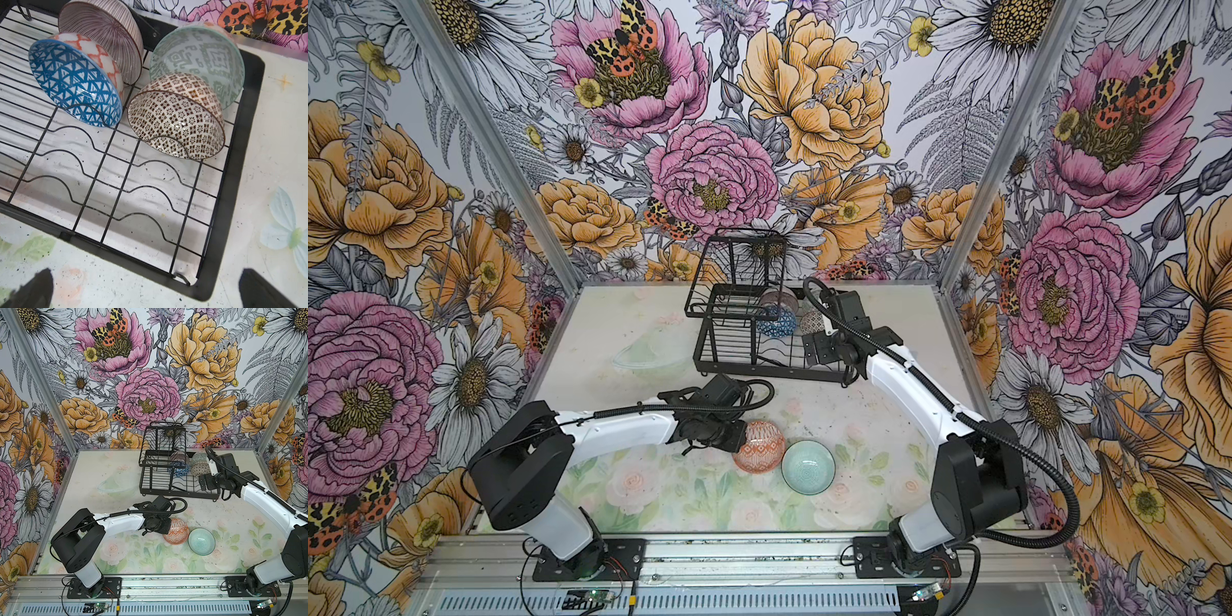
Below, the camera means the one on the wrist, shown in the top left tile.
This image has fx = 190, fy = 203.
Give me the fingertip distance to the pink-lined at pixel (103, 29).

30.3 cm

